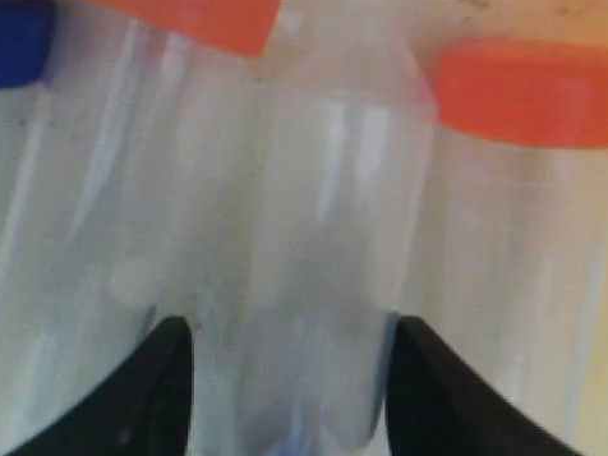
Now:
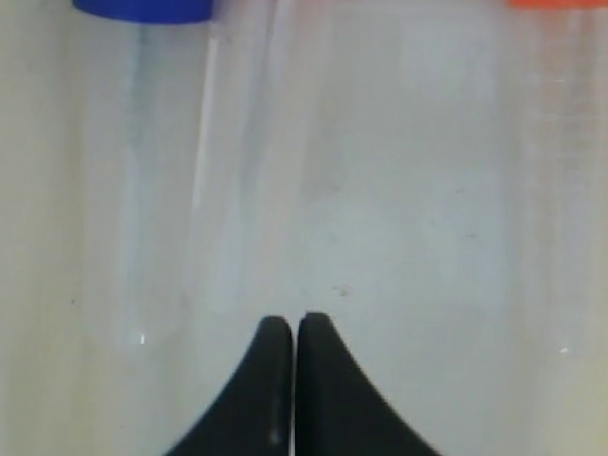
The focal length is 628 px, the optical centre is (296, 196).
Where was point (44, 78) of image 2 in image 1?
out of view
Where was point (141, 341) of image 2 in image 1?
out of view
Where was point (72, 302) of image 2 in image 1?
out of view
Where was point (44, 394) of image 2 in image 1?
out of view
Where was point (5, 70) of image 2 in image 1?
out of view
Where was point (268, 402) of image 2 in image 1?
on the gripper
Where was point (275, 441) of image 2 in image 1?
on the gripper
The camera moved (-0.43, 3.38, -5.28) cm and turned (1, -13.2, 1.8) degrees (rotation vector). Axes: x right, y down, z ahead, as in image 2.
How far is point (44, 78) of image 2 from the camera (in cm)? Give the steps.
Match in image 1: out of view, so can't triangulate
Estimated depth ~ 15.6 cm
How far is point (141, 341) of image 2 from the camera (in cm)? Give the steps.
Match in image 1: out of view, so can't triangulate
Estimated depth ~ 20.3 cm
